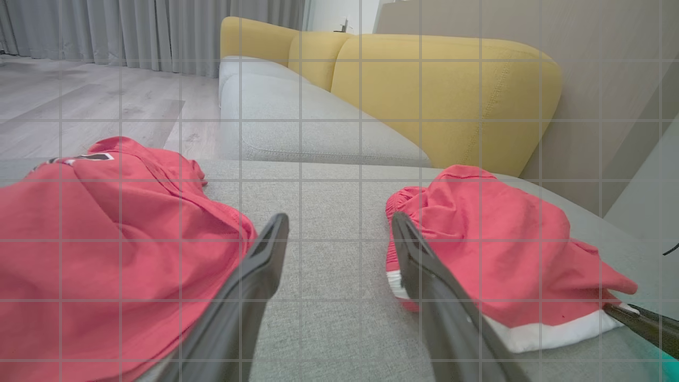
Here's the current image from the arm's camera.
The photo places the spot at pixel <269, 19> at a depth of 3.022 metres.
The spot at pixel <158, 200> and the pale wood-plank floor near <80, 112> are 1.894 metres apart.
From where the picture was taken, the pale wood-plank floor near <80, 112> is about 1.396 metres away.
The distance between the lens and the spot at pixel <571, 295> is 0.251 metres.
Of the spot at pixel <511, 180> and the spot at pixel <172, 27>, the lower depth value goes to the spot at pixel <511, 180>.
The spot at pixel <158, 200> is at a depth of 0.172 metres.
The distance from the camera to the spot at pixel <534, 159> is 0.843 metres.
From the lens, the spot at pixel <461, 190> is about 0.279 metres away.
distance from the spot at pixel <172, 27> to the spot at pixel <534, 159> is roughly 3.558 metres
